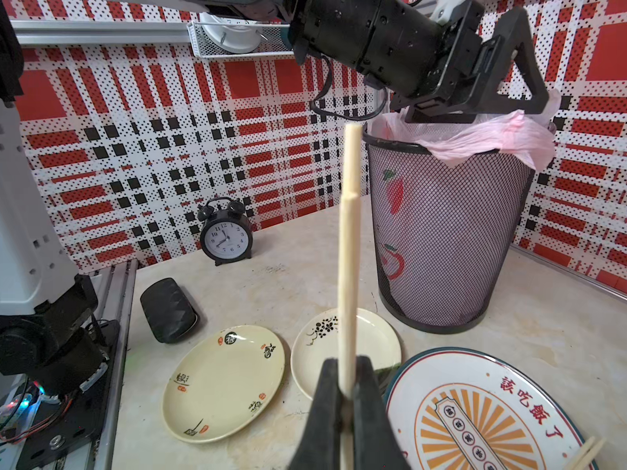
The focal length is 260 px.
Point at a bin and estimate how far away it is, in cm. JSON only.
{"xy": [449, 244], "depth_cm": 33.0}
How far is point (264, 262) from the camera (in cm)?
59.2
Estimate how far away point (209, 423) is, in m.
0.312
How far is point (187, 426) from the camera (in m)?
0.305
